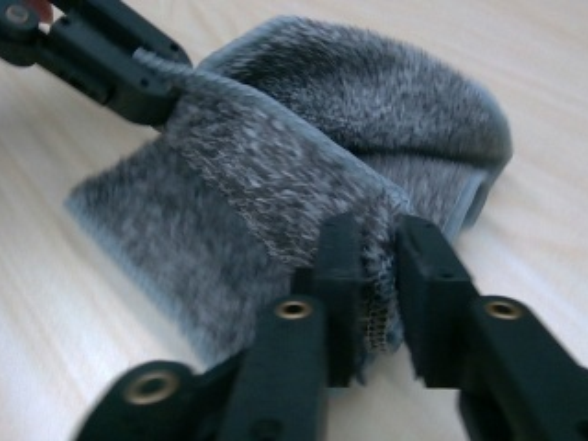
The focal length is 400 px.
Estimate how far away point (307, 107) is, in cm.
15.2
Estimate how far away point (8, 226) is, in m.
0.182
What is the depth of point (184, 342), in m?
0.148
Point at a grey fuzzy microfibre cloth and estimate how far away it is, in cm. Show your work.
Position in the image: (342, 98)
Opposite edges: (192, 341), (363, 30)
Apparent span = √((363 − 192)² + (341 − 30)²) = 355 px
Real span ≈ 12.4 cm
Depth = focal length × real span ÷ apparent span = 400 × 12.4 ÷ 355 = 14.0 cm
